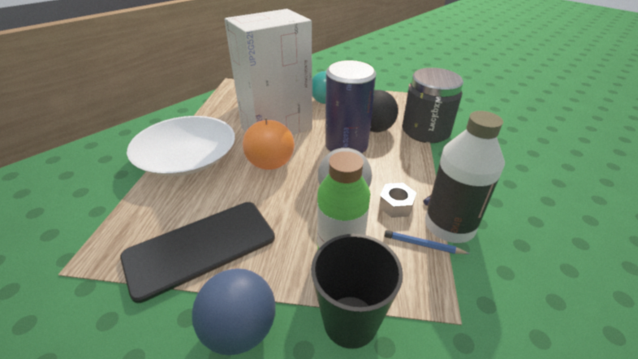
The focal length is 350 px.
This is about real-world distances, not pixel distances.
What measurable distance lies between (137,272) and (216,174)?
0.550ft

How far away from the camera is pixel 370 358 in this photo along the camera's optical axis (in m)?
0.299

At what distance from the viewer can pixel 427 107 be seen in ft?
1.653

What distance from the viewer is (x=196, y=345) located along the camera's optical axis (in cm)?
31.0

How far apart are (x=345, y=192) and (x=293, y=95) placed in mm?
256

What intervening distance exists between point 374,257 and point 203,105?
1.508 ft

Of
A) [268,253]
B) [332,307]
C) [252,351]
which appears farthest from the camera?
[268,253]

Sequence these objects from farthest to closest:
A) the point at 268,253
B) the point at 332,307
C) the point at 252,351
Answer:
the point at 268,253
the point at 252,351
the point at 332,307

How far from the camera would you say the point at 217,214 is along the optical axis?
0.416m

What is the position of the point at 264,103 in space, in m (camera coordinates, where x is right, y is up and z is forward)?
(-0.076, 0.107, 0.498)

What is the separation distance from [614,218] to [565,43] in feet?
2.356

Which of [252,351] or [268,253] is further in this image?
[268,253]

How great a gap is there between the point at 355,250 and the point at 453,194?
12.6cm

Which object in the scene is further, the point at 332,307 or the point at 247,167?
the point at 247,167

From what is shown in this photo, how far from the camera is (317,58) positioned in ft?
2.684

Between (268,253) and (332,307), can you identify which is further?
(268,253)

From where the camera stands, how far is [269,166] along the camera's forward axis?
468mm

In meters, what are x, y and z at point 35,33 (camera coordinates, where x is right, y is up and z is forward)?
(-0.489, 0.252, 0.628)

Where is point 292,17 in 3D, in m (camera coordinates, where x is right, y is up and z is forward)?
(-0.035, 0.219, 0.476)

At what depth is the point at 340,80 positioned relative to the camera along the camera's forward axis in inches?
17.34

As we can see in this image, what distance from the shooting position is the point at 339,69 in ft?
1.507

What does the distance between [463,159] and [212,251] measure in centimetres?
27.0

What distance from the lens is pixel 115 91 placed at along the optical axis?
765 millimetres
